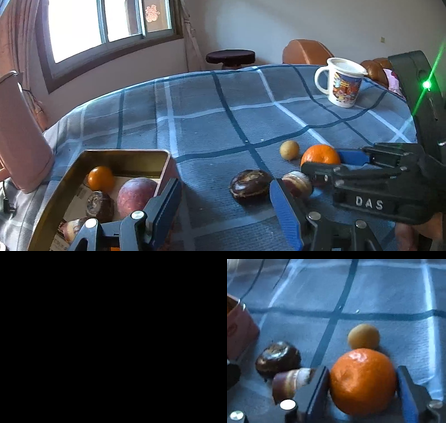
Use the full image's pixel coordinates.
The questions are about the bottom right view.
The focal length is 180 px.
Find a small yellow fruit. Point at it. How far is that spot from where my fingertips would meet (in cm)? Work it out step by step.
Where the fingertips would meet: pixel (362, 374), depth ≈ 12.9 cm
Small yellow fruit: pixel (363, 336), depth ≈ 14.9 cm
Ahead = object depth - fingertip depth = 14.9 - 12.9 = 2.0 cm
Right of the fingertips ≈ 0.1 cm
Down from the fingertips ≈ -2.7 cm
Distance = √(ahead² + right² + down²) = √(2.0² + 0.1² + (-2.7)²) = 3.4 cm
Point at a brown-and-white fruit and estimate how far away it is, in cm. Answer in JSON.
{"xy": [291, 382], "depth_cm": 11.3}
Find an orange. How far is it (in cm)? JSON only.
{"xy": [363, 380], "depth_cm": 9.9}
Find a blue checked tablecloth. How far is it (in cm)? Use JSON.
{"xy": [425, 288], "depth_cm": 20.1}
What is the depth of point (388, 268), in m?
0.24
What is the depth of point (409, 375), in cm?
10.4
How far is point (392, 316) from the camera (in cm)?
18.3
